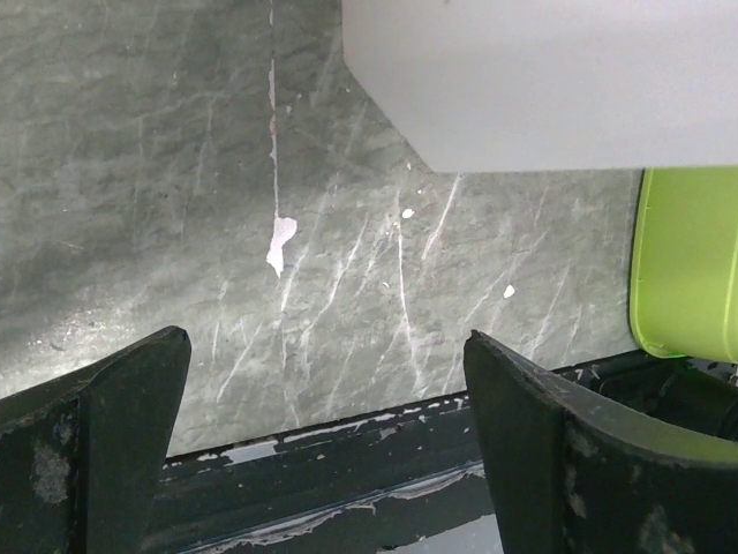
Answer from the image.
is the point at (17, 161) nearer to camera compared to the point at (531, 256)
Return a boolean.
True

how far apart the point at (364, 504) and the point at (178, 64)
30.0cm

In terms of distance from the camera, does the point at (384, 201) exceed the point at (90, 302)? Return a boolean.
True

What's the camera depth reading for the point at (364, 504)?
34.9cm

